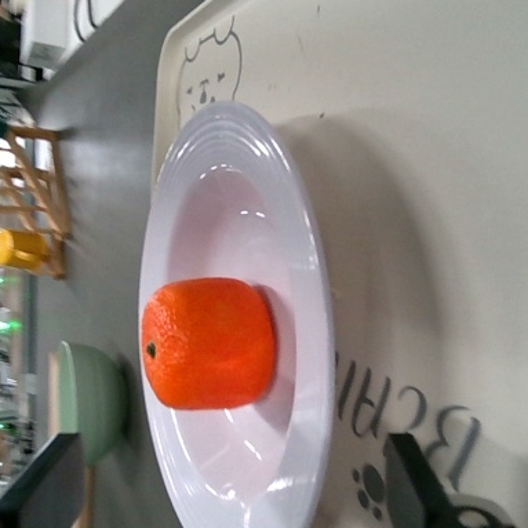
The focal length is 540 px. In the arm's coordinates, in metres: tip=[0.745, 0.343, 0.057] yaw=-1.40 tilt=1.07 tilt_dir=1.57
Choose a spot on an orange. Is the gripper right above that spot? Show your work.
Orange: at (210, 343)
Going straight down, the gripper lands at: (304, 444)
Gap right in the picture ≈ -0.064 m
Gap up in the picture ≈ 0.028 m
Picture right, in the arm's axes = (cos(yaw), sin(yaw)) = (cos(-1.40), sin(-1.40)) = (0.170, -0.985)
Picture up, in the arm's axes = (-sin(yaw), cos(yaw)) = (0.985, 0.170)
Move = gap right × picture right + gap up × picture up = -0.064 × (0.170, -0.985) + 0.028 × (0.985, 0.170) = (0.017, 0.068) m
New position = tip + move = (0.745, 0.343) + (0.017, 0.068) = (0.762, 0.411) m
Distance to move = √(0.017² + 0.068²) = 0.070 m
Lined up (within 0.02 m)? 0.070 ≥ 0.02, so no
